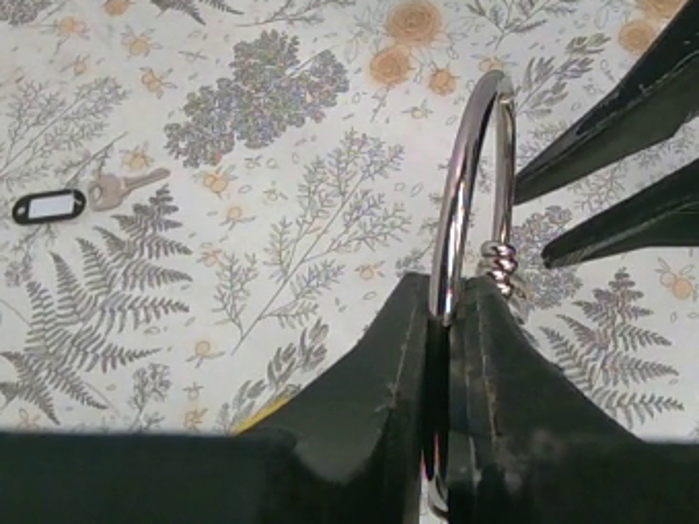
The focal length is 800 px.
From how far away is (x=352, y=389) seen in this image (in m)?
0.092

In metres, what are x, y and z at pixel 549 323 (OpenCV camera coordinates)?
(0.120, 0.037, 0.474)

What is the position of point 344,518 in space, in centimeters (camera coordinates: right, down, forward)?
(0.0, 1.5, 4.7)

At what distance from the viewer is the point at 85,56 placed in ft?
1.938

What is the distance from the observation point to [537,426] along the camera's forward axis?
79mm

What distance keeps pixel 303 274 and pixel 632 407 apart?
21.3 cm

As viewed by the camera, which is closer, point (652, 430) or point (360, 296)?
point (652, 430)

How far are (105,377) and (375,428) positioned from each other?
452mm

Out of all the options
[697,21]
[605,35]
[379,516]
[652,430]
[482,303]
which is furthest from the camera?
[605,35]

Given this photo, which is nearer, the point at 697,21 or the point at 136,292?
the point at 697,21

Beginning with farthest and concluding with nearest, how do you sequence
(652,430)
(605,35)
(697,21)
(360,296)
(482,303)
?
(605,35)
(360,296)
(652,430)
(697,21)
(482,303)

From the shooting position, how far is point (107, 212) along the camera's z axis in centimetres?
54.3

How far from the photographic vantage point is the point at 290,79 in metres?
0.560

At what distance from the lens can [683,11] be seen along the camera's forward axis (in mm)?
177

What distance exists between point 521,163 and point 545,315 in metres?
0.103

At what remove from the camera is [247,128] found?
0.551 m

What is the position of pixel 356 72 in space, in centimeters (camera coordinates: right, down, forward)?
(0.5, -13.2, 55.4)

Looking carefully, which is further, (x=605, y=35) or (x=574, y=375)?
(x=605, y=35)

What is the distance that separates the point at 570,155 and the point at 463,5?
39.5 centimetres

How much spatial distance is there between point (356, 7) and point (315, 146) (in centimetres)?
11.7

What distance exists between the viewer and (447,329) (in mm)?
124

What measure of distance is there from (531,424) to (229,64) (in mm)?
525

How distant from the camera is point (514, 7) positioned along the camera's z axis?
556 millimetres
